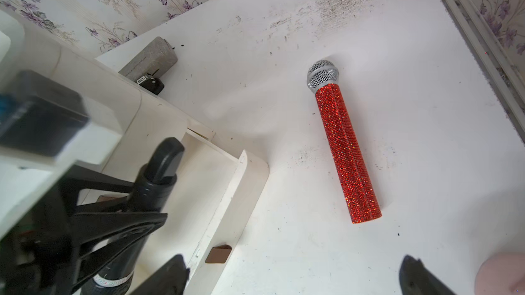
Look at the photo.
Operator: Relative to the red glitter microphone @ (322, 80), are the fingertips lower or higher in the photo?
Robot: lower
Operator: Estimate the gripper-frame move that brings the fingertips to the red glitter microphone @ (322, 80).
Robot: 4.6 cm right, 3.1 cm up, 26.3 cm forward
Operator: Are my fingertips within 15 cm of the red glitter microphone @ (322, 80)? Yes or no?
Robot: no
